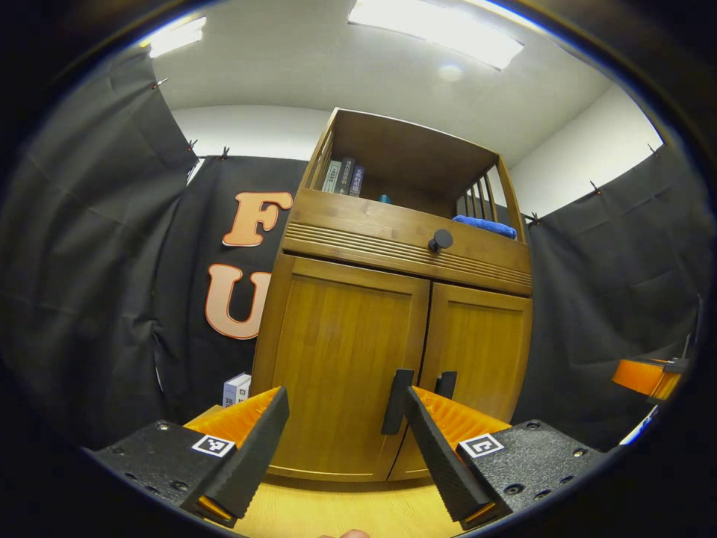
Operator: Depth ordering question: point <216, 372> in front of the small box at pixel <237, 388> relative to the camera?
Robot: Nope
Operator: Pick the nearer of the round dark knob at pixel <441, 240> and point <460, 123>. Tell me briefly.
Robot: Closer: the round dark knob at pixel <441, 240>
Operator: Can you tell how much farther the camera is from point <146, 240> than from point <455, 408>? [metres] Tell me briefly.
Robot: 0.526 m behind.
Operator: From where the camera sits, does point <475, 331> lie nearer than point <388, 158>?
Robot: Yep
Operator: If you measured straight from the small box at pixel <237, 388> to the round dark knob at pixel <441, 240> with a ruler, what would you get? [metres] Tell me briefly.
Robot: roughly 0.573 m
Operator: Taking 0.3 m as the threshold, is point <514, 211> beyond it from the camera?
Robot: Yep
